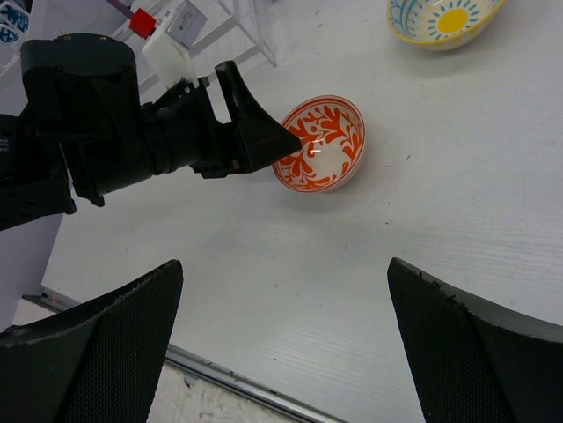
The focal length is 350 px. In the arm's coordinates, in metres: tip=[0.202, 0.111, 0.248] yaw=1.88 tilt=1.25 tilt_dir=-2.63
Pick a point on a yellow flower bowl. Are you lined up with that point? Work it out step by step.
Yellow flower bowl: pixel (444, 19)
Spot straight below the gripper: (413, 298)
Offset right in the picture ≈ 0.072 m
Offset up in the picture ≈ 0.304 m
Picture right, in the arm's axes = (cos(yaw), sin(yaw)) = (cos(1.88), sin(1.88)) = (-0.304, 0.953)
Picture up, in the arm's axes = (-sin(yaw), cos(yaw)) = (-0.953, -0.304)
Move = offset right × picture right + offset up × picture up = 0.072 × (-0.304, 0.953) + 0.304 × (-0.953, -0.304) = (-0.312, -0.024) m
New position = tip + move = (0.202, 0.111) + (-0.312, -0.024) = (-0.110, 0.087) m
Length of the move = √((-0.312)² + (-0.024)²) = 0.313 m
Lined up (within 0.02 m)? 0.313 ≥ 0.02, so no
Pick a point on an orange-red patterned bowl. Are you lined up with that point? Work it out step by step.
Orange-red patterned bowl: pixel (323, 152)
Spot straight below the gripper: (413, 298)
Offset right in the picture ≈ -0.083 m
Offset up in the picture ≈ 0.176 m
Picture right, in the arm's axes = (cos(yaw), sin(yaw)) = (cos(1.88), sin(1.88)) = (-0.304, 0.953)
Picture up, in the arm's axes = (-sin(yaw), cos(yaw)) = (-0.953, -0.304)
Move = offset right × picture right + offset up × picture up = -0.083 × (-0.304, 0.953) + 0.176 × (-0.953, -0.304) = (-0.142, -0.133) m
New position = tip + move = (0.202, 0.111) + (-0.142, -0.133) = (0.060, -0.022) m
Length of the move = √((-0.142)² + (-0.133)²) = 0.195 m
Lined up (within 0.02 m)? 0.195 ≥ 0.02, so no
